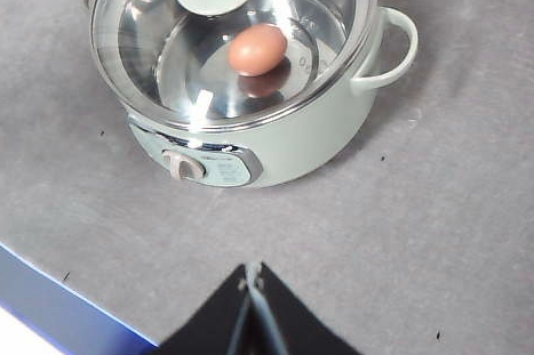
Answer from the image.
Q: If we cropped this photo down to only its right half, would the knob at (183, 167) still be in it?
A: No.
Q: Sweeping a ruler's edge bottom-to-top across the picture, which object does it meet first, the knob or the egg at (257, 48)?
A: The knob.
